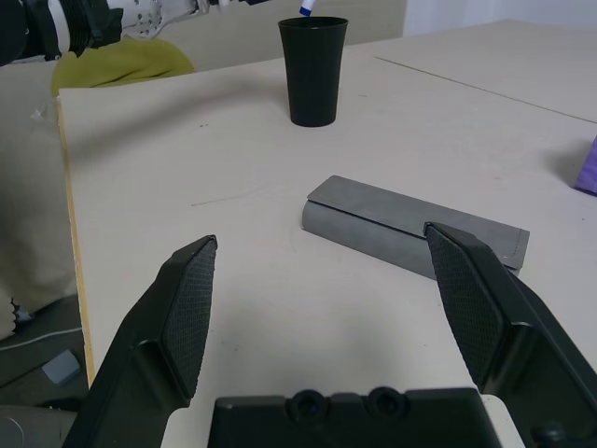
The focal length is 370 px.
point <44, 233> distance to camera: 105cm.
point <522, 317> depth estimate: 8cm.
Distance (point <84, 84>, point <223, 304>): 83cm.
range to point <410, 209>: 27cm.
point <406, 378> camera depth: 21cm.
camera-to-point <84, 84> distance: 84cm.
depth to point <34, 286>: 109cm.
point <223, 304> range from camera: 25cm.
